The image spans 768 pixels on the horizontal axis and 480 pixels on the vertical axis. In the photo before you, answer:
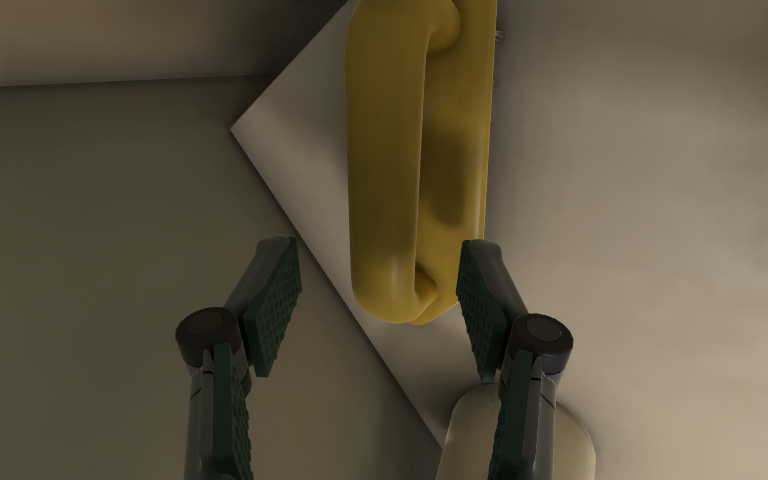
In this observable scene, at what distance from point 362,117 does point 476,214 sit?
73mm

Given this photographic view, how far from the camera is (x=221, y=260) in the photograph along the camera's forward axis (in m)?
0.218

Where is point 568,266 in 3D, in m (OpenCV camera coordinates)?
(0.095, 0.014, 0.196)

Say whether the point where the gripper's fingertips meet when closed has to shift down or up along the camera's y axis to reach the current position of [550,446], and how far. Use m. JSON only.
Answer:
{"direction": "down", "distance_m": 0.028}

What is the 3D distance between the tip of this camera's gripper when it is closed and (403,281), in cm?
1.3

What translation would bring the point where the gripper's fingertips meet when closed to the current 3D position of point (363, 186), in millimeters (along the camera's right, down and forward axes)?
(-5, -34, -4)

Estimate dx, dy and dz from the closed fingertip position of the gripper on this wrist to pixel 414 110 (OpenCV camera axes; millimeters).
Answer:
(12, -56, -17)

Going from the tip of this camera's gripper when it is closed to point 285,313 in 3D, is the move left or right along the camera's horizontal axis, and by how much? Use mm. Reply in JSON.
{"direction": "left", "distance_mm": 31}

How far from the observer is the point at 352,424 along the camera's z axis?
0.241m

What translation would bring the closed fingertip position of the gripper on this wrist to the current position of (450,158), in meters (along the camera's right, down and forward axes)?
(0.031, -0.050, 0.028)

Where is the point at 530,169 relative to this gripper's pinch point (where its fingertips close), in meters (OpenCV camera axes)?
(0.073, -0.049, 0.050)

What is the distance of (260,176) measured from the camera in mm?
265

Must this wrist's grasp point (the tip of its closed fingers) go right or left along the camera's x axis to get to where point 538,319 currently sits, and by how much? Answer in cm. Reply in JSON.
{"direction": "right", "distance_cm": 4.3}

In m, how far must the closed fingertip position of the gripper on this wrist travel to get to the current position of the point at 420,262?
0.059

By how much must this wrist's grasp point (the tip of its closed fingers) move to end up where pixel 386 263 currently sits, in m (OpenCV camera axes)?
(0.003, -0.007, 0.005)

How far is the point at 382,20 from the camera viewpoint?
0.365 ft

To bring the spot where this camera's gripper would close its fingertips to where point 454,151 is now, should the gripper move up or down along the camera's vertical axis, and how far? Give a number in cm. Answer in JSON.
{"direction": "up", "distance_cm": 5.3}

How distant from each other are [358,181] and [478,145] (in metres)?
0.057

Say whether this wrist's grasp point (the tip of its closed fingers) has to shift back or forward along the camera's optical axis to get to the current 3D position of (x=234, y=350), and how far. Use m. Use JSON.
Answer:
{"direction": "back", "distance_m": 0.036}

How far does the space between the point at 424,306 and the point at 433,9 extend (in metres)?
0.116
